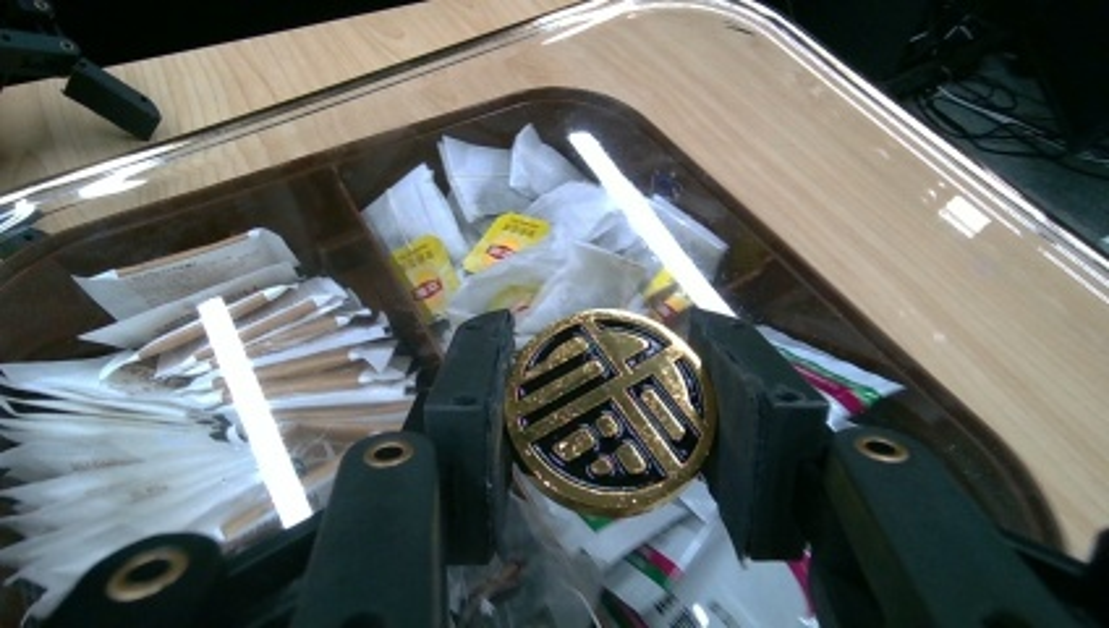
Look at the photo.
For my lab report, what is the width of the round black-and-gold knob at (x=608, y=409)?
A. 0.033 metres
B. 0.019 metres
A. 0.033 metres
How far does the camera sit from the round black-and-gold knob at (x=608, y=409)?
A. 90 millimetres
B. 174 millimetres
A. 90 millimetres
